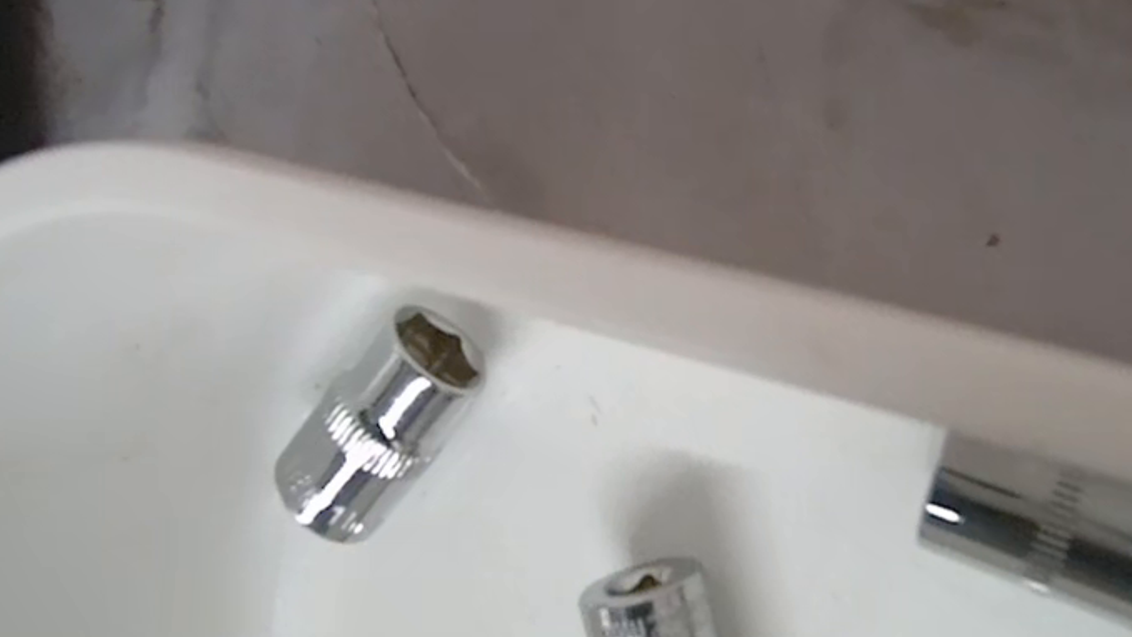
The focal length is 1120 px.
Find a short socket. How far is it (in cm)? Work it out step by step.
Pixel: (382, 417)
Edge pixels: (298, 521), (458, 329)
Apparent size = sqrt((458 - 298)^2 + (521 - 329)^2) = 250 px
Actual size: about 3.2 cm
Distance = focal length * actual size / apparent size = 1120 * 3.2 / 250 = 14.3 cm
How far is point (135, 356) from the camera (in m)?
0.132
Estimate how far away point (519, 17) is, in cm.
15.1
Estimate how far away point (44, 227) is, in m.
0.098
